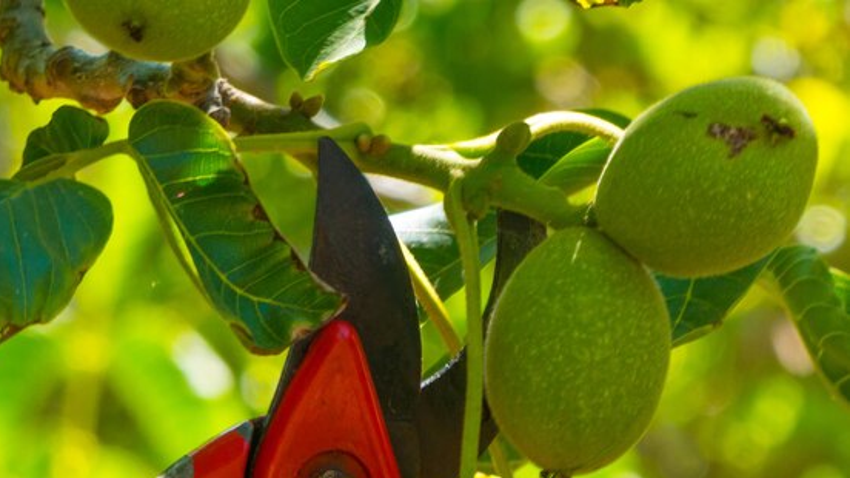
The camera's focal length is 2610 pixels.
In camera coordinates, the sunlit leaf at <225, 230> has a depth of 0.497 m.
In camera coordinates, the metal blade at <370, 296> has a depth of 0.510 m.
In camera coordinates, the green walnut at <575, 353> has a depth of 0.473 m.
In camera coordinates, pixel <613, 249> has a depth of 0.483 m.
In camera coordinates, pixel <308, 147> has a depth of 0.514 m.
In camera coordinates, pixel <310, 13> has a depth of 0.523 m.
